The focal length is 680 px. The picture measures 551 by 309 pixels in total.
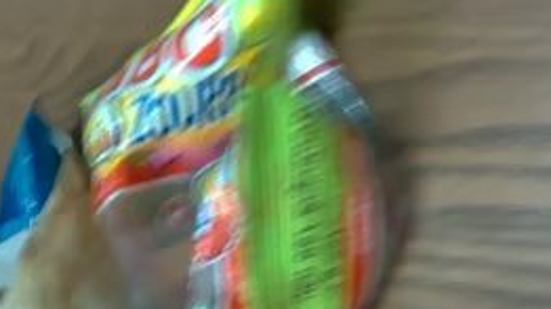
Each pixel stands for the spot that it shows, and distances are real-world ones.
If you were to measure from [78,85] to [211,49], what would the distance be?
0.15 meters

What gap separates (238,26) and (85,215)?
0.241ft

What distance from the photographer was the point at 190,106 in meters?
0.19

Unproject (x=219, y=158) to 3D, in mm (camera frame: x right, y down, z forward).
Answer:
(-16, 1, 191)

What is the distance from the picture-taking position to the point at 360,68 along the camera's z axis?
0.713 ft

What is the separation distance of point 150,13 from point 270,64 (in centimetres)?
11.4

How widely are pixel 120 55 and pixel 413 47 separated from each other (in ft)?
0.48

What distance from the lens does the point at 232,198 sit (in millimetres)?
172

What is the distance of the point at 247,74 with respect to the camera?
0.19 metres

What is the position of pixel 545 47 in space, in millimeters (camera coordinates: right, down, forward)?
(67, -27, 181)

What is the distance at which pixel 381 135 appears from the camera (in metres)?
0.21

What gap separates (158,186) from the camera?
0.657 feet

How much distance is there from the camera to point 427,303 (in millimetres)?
193

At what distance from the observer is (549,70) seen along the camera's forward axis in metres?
0.18

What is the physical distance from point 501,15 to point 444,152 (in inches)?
1.53

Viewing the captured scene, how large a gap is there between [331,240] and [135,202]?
0.198 ft

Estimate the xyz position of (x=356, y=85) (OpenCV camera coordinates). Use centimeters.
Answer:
(2.4, -2.1, 21.7)

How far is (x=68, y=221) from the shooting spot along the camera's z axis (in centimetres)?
20.1
